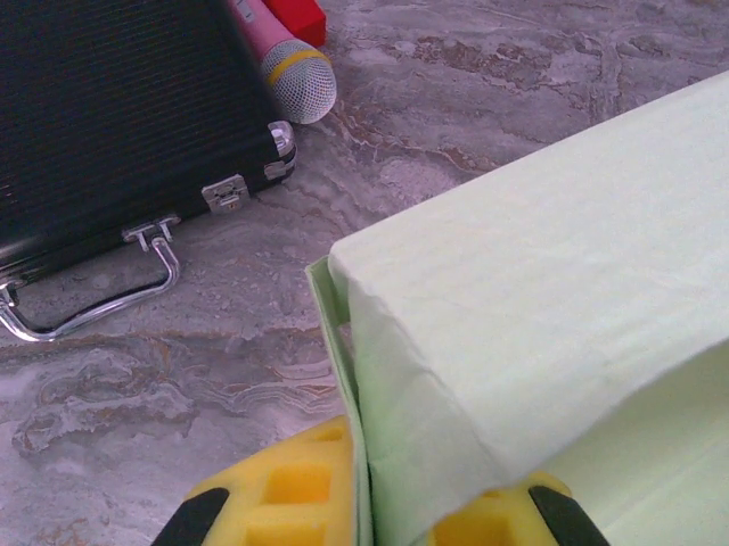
<question>How far away from the viewer does the black case at column 114, row 114 sit? Tell me briefly.</question>
<answer>25.5 cm.</answer>
<question>What is the true 3D distance from the paper box at column 547, row 296 to the black case at column 114, row 114? Tell me briefly.</question>
<answer>About 26.7 cm.</answer>
<question>Determine the additional camera distance of the spot at pixel column 139, row 41 over the paper box at column 547, row 296. Tell me briefly.</question>
<answer>Close to 18.5 cm.</answer>
<question>In this photo, does the spot at pixel column 595, row 337 lie less than 10 cm from the point the shot was taken from?</question>
<answer>Yep</answer>
